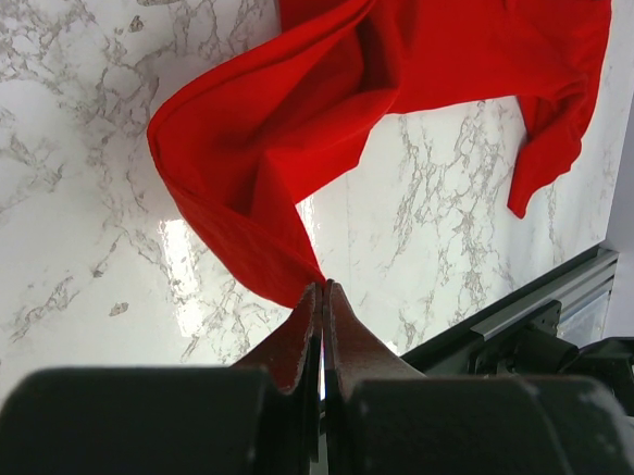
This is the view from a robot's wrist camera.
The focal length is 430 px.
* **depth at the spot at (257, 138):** 242 mm
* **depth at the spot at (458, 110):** 368 mm
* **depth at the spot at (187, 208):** 206 mm
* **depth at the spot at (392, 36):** 270 mm
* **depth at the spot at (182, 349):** 271 mm
